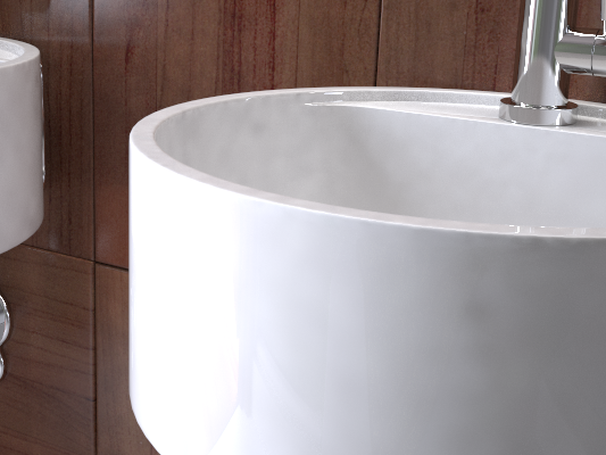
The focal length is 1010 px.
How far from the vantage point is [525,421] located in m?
0.46

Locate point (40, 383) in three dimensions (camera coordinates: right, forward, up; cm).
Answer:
(-30, 116, -18)

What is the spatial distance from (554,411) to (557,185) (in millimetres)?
314

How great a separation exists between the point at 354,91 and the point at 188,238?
1.09 feet

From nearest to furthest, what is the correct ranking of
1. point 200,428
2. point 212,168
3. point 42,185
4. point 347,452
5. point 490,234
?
point 490,234, point 347,452, point 200,428, point 212,168, point 42,185

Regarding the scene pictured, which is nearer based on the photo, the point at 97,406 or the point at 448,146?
the point at 448,146

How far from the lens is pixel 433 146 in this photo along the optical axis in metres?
0.78

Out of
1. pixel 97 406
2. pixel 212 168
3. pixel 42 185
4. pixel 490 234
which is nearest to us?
pixel 490 234

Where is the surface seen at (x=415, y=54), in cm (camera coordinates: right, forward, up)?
(9, 85, 15)

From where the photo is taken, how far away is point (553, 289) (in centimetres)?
44

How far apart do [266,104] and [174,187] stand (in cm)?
27

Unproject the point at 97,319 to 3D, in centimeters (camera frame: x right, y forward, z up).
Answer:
(-23, 110, -10)

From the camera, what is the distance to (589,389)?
45cm

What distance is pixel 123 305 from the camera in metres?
1.07

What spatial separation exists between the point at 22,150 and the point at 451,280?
0.57 meters

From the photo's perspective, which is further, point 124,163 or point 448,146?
point 124,163

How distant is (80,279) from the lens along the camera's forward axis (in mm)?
1093

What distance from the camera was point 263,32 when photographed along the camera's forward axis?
917 millimetres

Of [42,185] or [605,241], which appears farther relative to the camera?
[42,185]

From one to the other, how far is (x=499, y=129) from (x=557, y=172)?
0.17 feet

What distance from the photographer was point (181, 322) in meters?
0.53

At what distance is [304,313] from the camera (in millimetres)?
468

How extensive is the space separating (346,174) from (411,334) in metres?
0.37
